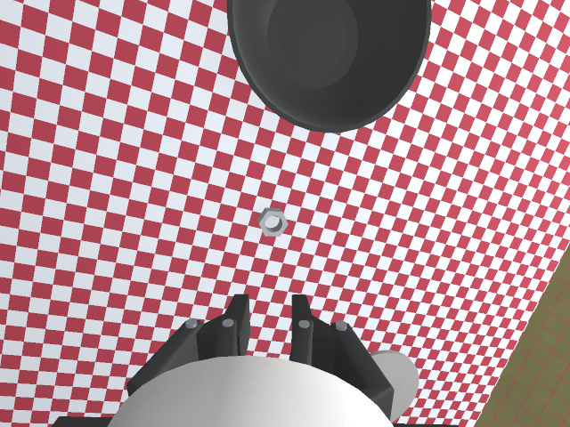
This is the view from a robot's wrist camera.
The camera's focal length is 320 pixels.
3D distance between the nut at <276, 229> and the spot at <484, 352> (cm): 28
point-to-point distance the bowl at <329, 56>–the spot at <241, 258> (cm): 16
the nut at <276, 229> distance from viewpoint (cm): 24
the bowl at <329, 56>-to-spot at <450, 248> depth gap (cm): 7
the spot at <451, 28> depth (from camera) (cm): 24
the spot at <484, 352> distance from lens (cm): 34
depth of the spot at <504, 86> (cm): 26
